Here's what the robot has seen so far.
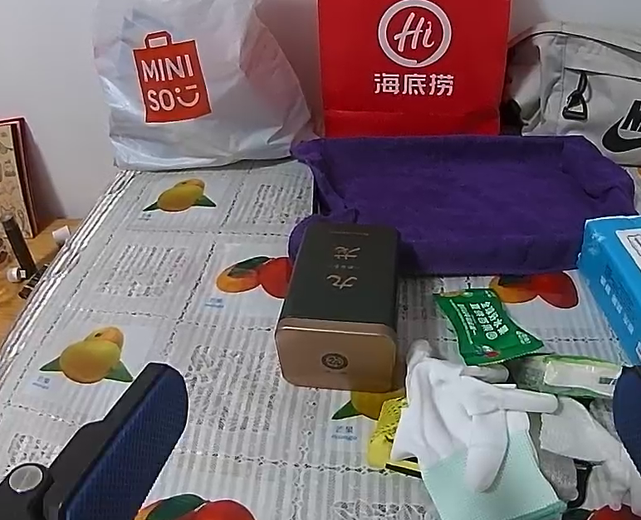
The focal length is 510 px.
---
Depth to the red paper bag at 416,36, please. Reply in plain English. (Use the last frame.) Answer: The camera is 55.0 cm from the red paper bag at 416,36.
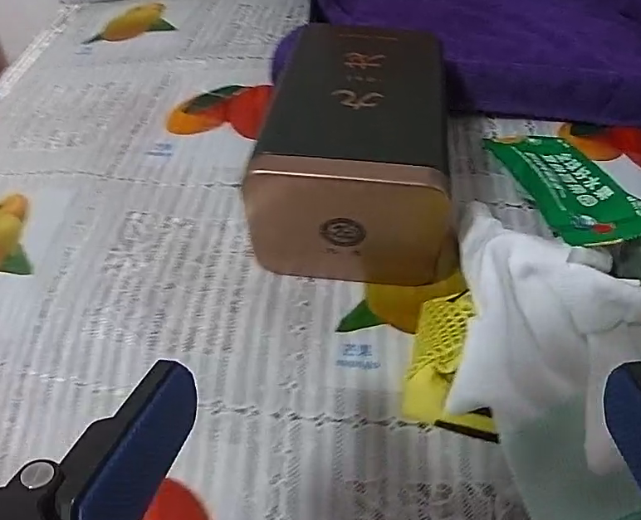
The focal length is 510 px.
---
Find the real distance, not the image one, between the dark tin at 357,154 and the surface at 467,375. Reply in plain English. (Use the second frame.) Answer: approx 9.0 cm
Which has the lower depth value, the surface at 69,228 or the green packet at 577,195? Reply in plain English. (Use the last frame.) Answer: Pretty sure it's the green packet at 577,195.
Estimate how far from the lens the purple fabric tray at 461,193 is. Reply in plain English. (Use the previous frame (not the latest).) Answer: 55.0 cm.
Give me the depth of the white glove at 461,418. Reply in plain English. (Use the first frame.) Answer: About 29.3 cm from the camera.
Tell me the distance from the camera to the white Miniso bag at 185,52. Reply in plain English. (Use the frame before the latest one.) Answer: It's roughly 50.1 cm from the lens.
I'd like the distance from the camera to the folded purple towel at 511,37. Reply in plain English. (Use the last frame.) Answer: It's 35.3 cm away.
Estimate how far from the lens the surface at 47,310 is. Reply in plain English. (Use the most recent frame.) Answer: 22.3 cm, roughly.
